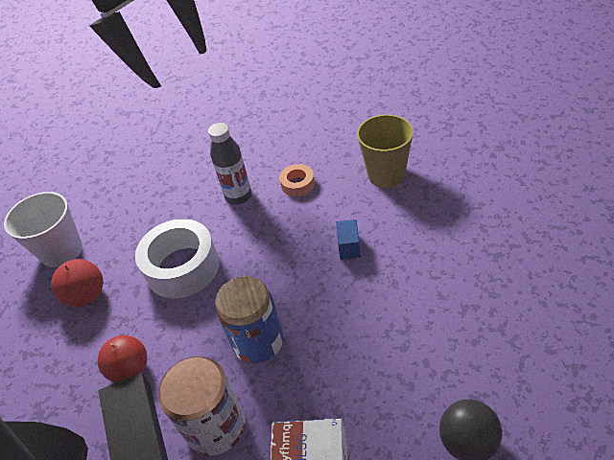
Looking at this photo, is the cup at (39, 219) farther from the camera than the jar at (249, 319)? True or false? Answer: True.
Looking at this photo, is the surface at (502, 360) farther from the camera than the surface at (86, 185)? True or false? Answer: False.
Looking at this photo, is the surface at (221, 431) farther from the camera than the surface at (173, 248)? True or false? Answer: False.
Looking at this photo, is the surface at (216, 151) farther from the camera than the surface at (42, 78)? True or false? Answer: False.
Could you check if the surface at (283, 188) is closer to the camera than 70 cm? True or false? Answer: False.
I need the actual distance from the surface at (283, 188) to the jar at (249, 319), not the on-screen one. Answer: Approximately 32.0 cm.
What's the straight distance from the surface at (216, 151) over to the cup at (39, 219)? Answer: Approximately 30.0 cm.
